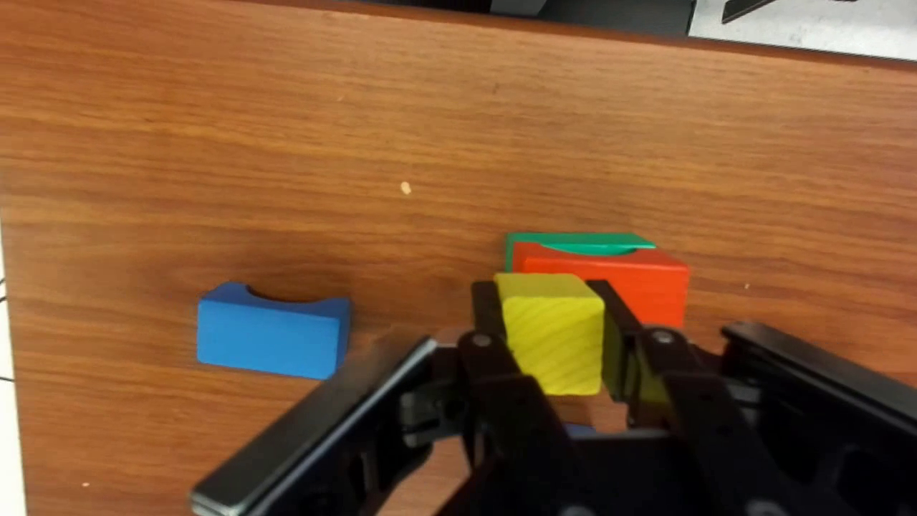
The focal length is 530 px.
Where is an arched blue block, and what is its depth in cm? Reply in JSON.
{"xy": [266, 335], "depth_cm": 22.4}
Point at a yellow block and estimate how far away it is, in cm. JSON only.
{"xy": [552, 307], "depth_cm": 14.8}
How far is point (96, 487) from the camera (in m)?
0.274
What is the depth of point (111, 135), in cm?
23.5
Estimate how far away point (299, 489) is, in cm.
8.2
